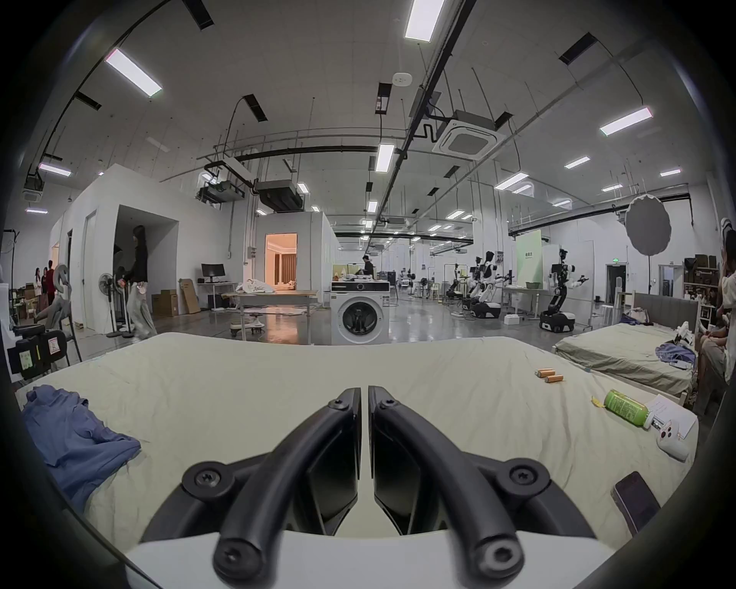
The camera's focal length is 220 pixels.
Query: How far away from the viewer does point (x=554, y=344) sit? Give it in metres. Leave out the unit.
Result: 2.387
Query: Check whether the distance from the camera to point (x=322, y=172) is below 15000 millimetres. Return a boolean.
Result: true
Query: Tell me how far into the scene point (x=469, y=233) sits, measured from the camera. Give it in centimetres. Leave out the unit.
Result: 851.5
